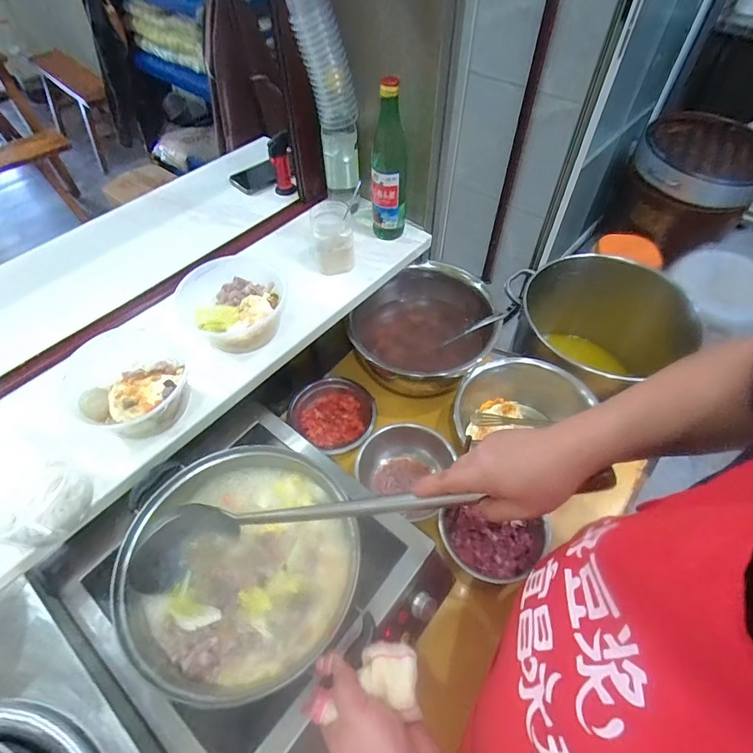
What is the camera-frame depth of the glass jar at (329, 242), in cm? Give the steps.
Edge pixels: (328, 199), (336, 274)
Actual span across the line of sight ≈ 13.5 cm
Span in the image = sqrt((336 - 328)^2 + (274 - 199)^2) = 75 px
Focal length ≈ 440 px
Distance from the camera = focal length * actual span / span in the image = 440 * 13.5 / 75 = 79.2 cm
